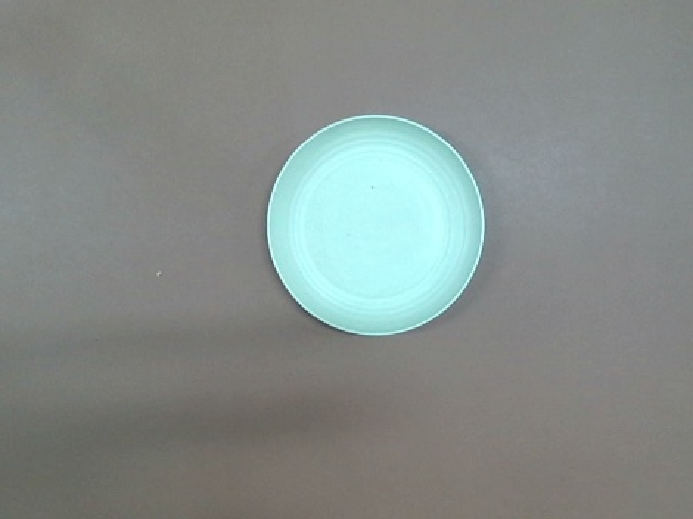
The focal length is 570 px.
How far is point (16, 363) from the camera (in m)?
0.633
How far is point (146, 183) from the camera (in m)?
0.603
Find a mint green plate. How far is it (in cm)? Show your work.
Pixel: (376, 224)
Edge pixels: (298, 301), (452, 148)
Size in pixels = sqrt((452 - 298)^2 + (301 - 148)^2) = 217 px
Physical size ≈ 22.6 cm
Depth = focal length * physical size / size in pixels = 570 * 22.6 / 217 = 59.4 cm
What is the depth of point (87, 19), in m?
0.576
